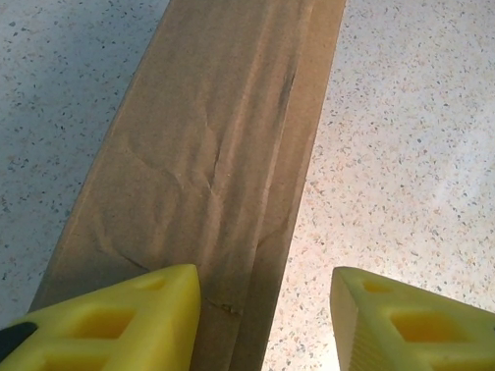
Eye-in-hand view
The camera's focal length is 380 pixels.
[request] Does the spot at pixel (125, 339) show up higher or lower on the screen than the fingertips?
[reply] lower
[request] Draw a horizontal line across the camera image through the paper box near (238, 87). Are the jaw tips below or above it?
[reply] below
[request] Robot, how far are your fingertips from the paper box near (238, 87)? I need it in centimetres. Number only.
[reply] 5.8
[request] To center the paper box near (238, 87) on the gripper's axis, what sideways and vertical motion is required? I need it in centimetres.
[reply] 0.8 to the left, 3.5 up
